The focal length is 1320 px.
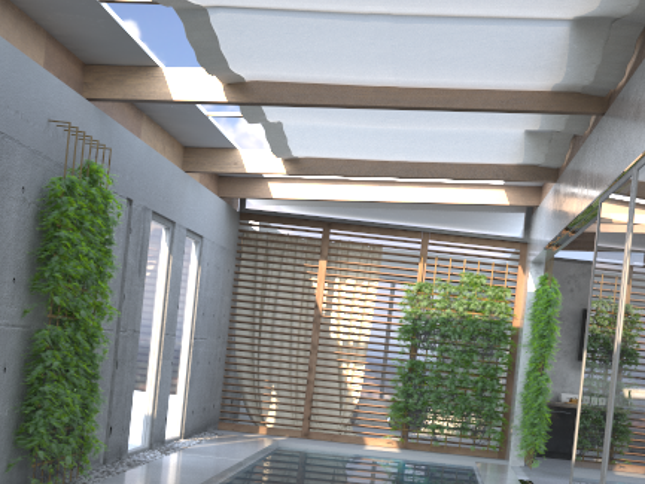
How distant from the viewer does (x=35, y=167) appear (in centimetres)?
959

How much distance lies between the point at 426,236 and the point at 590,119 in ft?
23.7

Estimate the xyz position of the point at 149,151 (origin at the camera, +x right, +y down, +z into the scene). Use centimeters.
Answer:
(-164, -86, 1306)

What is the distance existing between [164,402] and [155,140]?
118 inches

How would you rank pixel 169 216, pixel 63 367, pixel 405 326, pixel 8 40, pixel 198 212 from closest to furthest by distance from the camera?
pixel 8 40 < pixel 63 367 < pixel 169 216 < pixel 198 212 < pixel 405 326

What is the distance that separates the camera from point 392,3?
7.92 meters

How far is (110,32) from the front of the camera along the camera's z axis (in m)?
9.85

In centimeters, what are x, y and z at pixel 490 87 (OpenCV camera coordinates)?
(135, -123, 1062)

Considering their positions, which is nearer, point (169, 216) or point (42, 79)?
point (42, 79)

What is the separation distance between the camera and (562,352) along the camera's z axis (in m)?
20.0

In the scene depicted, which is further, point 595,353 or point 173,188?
point 173,188

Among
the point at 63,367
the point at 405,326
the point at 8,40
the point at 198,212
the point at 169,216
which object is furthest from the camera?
the point at 405,326

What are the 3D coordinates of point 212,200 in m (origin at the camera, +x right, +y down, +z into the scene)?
(-1.35, -0.50, 16.67)

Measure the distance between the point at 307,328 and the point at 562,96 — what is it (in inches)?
343

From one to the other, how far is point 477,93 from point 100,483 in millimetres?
4453

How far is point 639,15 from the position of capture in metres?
8.04

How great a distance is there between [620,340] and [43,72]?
14.5 ft

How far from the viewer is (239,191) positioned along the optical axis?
57.6 feet

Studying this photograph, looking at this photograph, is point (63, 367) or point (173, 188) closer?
point (63, 367)

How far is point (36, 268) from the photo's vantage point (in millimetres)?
9511

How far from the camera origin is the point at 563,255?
2022cm

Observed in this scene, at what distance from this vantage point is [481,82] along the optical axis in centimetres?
1043

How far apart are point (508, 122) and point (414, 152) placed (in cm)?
221
